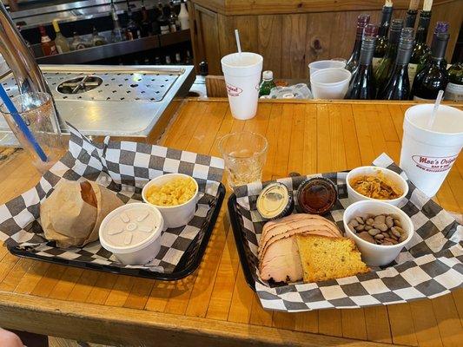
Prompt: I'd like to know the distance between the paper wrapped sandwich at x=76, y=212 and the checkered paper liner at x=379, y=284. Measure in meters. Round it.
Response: Approx. 0.45 m.

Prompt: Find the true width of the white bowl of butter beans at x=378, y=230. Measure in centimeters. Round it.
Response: Approx. 10 cm.

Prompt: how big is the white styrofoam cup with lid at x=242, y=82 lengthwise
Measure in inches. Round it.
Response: Approx. 6 in.

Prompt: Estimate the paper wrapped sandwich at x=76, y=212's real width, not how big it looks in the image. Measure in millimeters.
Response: Approx. 119 mm.

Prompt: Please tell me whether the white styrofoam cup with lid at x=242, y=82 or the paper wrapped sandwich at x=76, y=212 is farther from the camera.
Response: The white styrofoam cup with lid.

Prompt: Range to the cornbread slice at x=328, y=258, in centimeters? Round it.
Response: Approx. 68 cm.

